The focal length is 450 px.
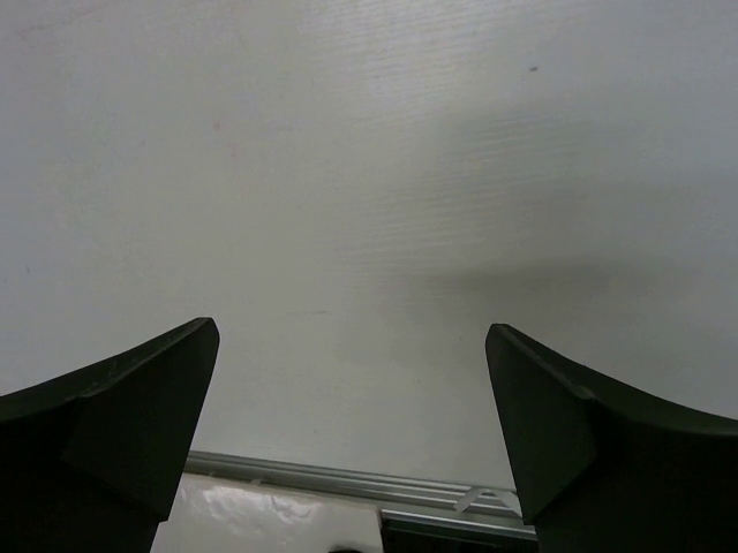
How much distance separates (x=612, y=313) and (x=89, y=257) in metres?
0.417

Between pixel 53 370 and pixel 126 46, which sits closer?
pixel 126 46

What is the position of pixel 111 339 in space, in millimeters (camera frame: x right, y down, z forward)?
(-248, 54, 430)

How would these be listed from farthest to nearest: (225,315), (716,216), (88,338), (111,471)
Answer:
(88,338) → (225,315) → (716,216) → (111,471)

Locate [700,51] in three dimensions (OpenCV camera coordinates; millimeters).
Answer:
(159, -112, 215)

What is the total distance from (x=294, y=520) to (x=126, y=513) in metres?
0.399

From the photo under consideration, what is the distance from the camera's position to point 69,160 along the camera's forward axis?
35.8cm

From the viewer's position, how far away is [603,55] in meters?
0.227

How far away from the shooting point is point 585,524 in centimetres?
8.4

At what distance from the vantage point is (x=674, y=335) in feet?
0.889

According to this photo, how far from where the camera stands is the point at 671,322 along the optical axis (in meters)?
0.268

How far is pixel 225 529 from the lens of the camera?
0.490 metres

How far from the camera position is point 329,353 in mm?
356

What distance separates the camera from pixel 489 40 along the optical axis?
240 mm

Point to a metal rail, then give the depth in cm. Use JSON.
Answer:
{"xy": [347, 478], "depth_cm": 40.8}

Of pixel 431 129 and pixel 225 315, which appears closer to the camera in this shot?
pixel 431 129

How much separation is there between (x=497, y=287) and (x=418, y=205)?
0.242ft

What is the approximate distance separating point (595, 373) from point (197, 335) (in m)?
0.106
